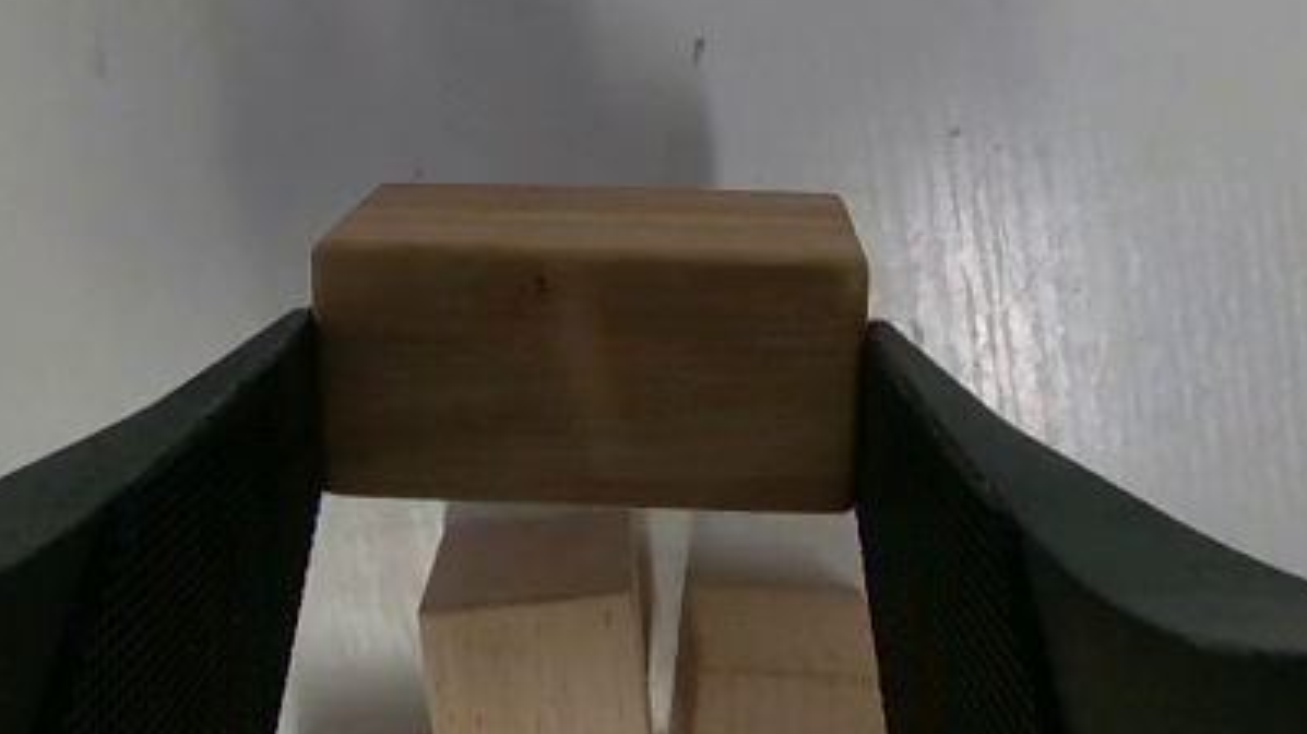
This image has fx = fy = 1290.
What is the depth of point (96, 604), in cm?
8.8
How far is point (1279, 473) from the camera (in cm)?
20.3
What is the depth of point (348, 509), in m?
0.196
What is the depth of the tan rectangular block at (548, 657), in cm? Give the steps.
Real span ≈ 2.9 cm
Edge pixels: (426, 667), (642, 651)
Span in the image = sqrt((642 - 426)^2 + (667 - 651)^2) = 217 px
Distance from the camera = focal length * real span / span in the image = 1290 * 2.9 / 217 = 17.2 cm
